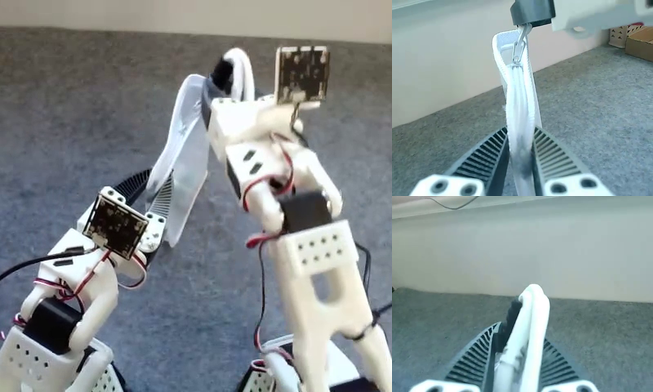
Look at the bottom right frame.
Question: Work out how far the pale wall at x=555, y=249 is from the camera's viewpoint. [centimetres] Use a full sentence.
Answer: From the lens, the pale wall at x=555, y=249 is about 38.1 cm away.

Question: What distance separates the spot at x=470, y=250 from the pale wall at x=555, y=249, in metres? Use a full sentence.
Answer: The vector from the spot at x=470, y=250 to the pale wall at x=555, y=249 has a length of 0.197 m.

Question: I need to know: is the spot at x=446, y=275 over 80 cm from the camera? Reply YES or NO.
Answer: NO

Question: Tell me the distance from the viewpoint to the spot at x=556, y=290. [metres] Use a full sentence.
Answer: In this image, the depth of the spot at x=556, y=290 is roughly 0.459 m.

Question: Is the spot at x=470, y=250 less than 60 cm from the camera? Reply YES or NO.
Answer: YES

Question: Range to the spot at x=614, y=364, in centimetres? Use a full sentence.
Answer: The spot at x=614, y=364 has a depth from the camera of 29.6 cm.

